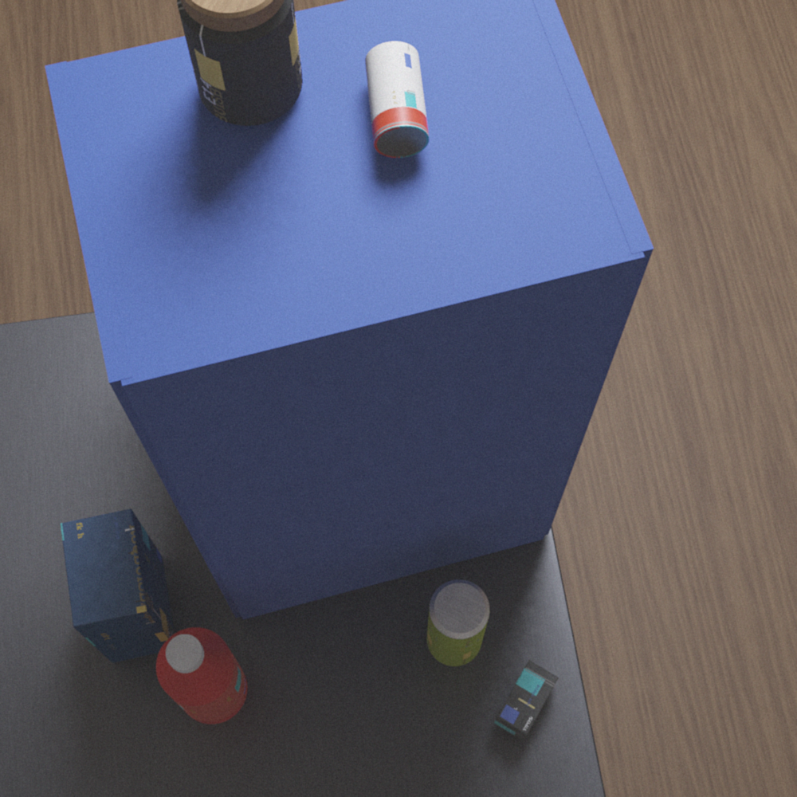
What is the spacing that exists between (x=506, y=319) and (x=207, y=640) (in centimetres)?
47.6

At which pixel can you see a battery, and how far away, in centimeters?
(396, 100), 74.5 centimeters

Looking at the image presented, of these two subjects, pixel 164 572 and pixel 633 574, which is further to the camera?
pixel 633 574

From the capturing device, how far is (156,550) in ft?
4.066

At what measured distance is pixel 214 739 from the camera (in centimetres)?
120.6

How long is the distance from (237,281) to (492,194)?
0.526 feet

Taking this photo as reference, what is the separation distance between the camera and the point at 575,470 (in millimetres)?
1952

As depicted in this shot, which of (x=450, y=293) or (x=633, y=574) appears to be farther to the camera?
(x=633, y=574)

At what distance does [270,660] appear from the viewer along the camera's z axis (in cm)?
123.4

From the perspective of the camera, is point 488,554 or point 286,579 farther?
point 488,554

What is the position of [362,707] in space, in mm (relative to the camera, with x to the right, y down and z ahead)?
(-35, 295, 1217)

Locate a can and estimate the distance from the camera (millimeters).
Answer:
[457,622], 1113 millimeters

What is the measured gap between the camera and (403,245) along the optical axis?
2.446ft

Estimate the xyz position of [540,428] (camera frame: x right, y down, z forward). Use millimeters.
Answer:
(108, 23, 970)

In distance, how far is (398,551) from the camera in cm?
117.6

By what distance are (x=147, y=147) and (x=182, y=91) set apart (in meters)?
0.045

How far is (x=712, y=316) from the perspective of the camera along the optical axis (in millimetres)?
2052

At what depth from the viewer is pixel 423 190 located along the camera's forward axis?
29.92 inches

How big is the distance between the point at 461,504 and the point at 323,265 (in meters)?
0.406
